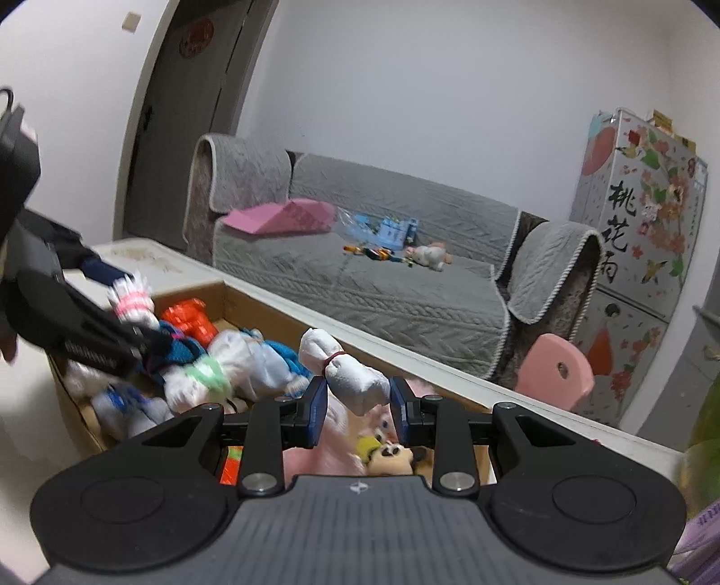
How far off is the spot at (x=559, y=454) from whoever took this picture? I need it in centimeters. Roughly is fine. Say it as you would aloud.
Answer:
Six centimetres
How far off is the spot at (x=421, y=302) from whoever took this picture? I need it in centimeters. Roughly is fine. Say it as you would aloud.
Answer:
One hundred three centimetres
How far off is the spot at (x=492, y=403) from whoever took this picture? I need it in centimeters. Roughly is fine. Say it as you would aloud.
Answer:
Thirty-six centimetres
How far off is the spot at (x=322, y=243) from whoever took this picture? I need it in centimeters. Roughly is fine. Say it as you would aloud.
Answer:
One hundred twenty-three centimetres
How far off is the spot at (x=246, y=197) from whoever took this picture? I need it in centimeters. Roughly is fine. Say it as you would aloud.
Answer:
One hundred thirty-eight centimetres
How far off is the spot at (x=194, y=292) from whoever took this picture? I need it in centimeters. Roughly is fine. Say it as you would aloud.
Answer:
Thirty-three centimetres
